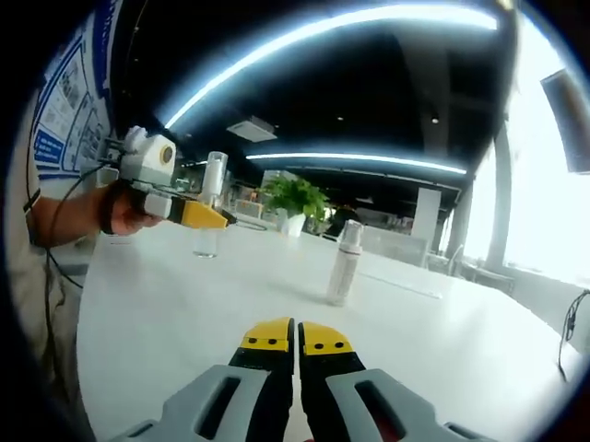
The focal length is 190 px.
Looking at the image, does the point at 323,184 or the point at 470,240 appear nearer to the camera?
the point at 470,240

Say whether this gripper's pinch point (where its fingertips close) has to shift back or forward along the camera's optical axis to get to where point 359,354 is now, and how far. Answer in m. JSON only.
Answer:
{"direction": "forward", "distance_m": 0.028}

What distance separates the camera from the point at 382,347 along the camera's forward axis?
17.1 centimetres

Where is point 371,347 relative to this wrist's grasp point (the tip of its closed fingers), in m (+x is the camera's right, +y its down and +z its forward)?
(0.060, 0.071, 0.042)

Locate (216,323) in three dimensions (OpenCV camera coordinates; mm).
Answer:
(-82, 91, 156)

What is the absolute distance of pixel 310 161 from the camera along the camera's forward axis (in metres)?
5.226

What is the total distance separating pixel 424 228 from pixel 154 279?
6004 mm

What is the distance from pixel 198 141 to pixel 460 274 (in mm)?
6613

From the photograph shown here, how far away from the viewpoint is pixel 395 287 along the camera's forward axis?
0.434 meters

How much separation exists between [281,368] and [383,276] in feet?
1.754

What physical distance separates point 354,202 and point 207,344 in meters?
5.887

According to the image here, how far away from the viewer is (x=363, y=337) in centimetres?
19.0

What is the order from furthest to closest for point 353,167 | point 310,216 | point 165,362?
1. point 353,167
2. point 310,216
3. point 165,362

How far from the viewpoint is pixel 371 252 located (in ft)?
4.001

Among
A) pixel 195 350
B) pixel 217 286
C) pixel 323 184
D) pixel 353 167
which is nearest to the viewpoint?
pixel 195 350

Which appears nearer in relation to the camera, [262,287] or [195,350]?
[195,350]

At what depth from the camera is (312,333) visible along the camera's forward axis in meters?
0.087

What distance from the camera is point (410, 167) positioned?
4.171 m

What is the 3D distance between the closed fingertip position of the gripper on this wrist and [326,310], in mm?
134

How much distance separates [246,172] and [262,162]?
54.9 centimetres

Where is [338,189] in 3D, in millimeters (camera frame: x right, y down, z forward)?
(1079, -1160, 5806)

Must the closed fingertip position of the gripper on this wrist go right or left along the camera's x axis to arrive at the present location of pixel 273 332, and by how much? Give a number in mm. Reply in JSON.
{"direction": "left", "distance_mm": 26}

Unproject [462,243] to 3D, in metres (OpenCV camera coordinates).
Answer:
(3.518, 0.356, 3.278)

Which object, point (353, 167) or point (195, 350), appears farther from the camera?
point (353, 167)

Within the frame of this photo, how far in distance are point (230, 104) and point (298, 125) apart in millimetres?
1432

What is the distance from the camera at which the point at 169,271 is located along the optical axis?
224mm

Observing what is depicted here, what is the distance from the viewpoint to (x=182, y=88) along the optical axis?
2440mm
